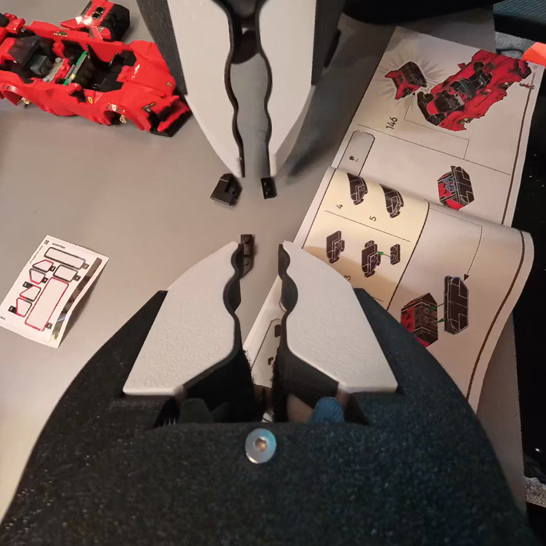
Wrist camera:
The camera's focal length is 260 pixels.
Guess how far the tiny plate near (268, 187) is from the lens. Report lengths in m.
0.191 m or so.
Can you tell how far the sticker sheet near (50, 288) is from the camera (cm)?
The sticker sheet near (50, 288) sits about 17.0 cm away.
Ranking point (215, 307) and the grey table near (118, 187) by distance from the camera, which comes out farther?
The grey table near (118, 187) is the more distant one.
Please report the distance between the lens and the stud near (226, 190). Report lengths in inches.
7.4 in.
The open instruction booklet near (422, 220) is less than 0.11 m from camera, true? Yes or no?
no
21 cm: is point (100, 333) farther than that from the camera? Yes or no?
no
